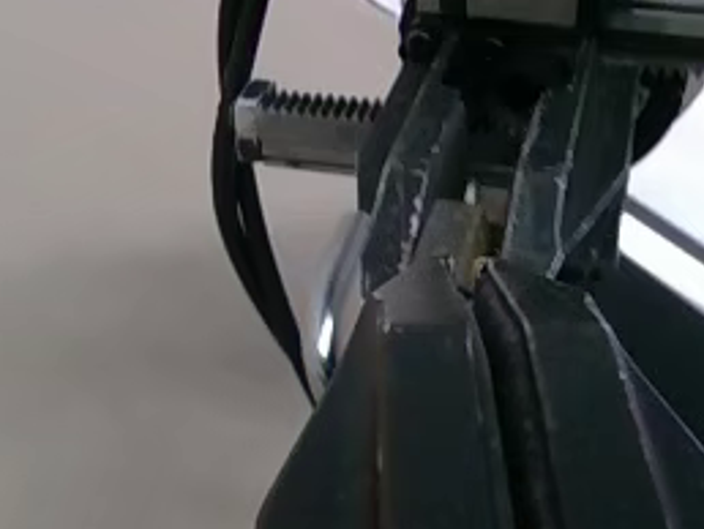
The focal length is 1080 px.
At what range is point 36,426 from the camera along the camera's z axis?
0.278 meters

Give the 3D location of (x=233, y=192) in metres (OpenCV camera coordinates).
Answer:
(-0.026, -0.016, 0.236)

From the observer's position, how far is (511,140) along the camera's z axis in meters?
0.180

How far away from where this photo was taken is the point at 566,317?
3.16 inches

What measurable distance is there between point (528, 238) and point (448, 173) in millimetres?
25

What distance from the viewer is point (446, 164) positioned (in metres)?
0.167

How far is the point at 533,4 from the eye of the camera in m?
0.176

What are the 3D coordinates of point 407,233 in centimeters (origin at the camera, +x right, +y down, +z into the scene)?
(0.8, -0.5, 15.2)

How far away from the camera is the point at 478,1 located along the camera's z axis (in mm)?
178

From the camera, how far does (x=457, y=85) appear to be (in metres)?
0.179

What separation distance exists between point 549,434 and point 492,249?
0.089 meters

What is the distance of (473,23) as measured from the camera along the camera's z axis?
181 millimetres

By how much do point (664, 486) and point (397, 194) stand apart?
3.76 inches

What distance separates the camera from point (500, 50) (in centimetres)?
18.2

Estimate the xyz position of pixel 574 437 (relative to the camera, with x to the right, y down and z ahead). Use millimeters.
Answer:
(14, 11, 69)
